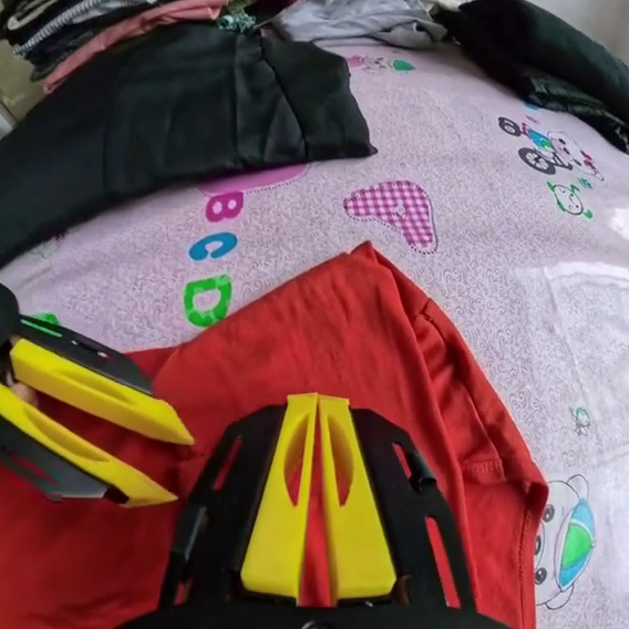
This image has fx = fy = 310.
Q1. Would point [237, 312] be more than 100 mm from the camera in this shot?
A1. Yes

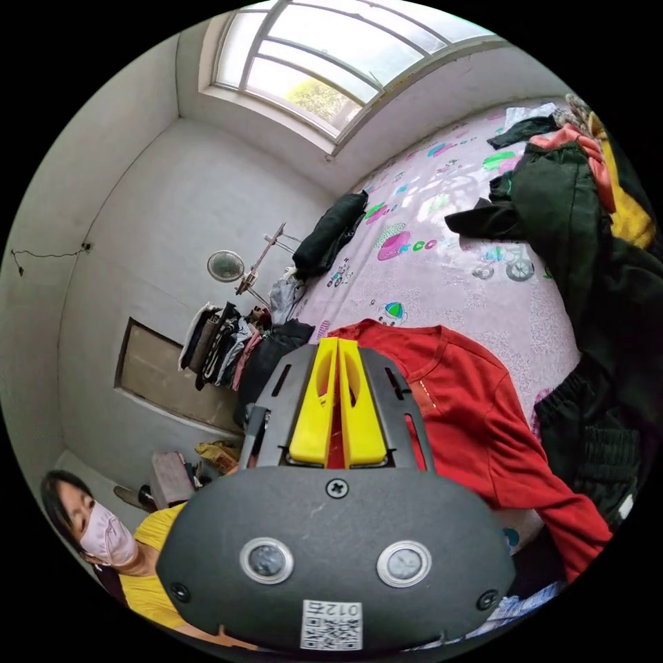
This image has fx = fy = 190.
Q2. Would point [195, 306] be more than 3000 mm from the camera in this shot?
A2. No

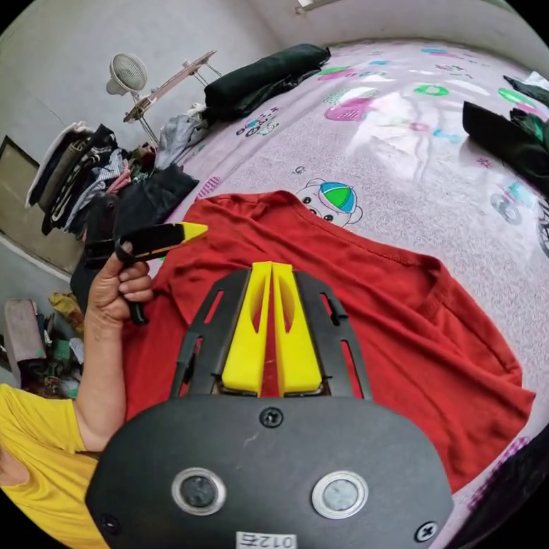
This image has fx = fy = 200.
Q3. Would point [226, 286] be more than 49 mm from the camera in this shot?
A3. Yes

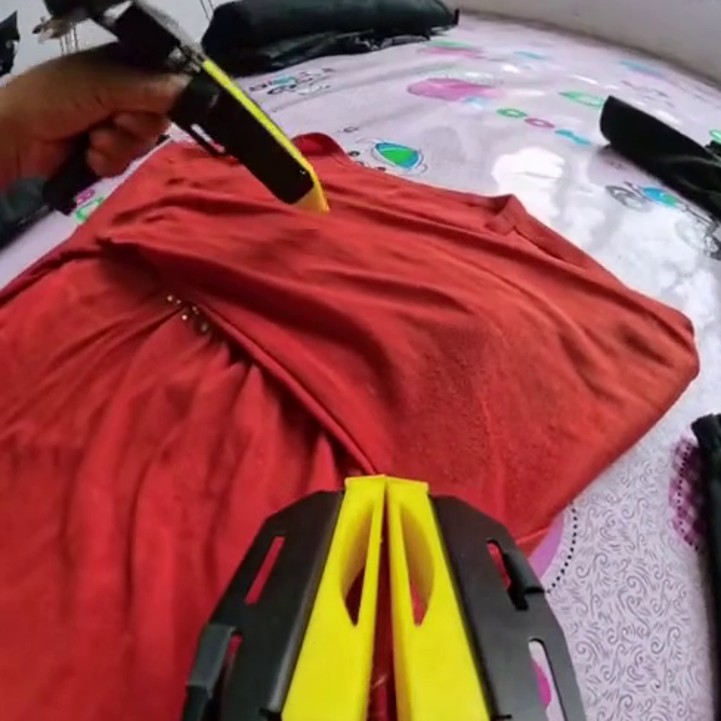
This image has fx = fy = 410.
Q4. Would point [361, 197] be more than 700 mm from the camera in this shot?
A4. No

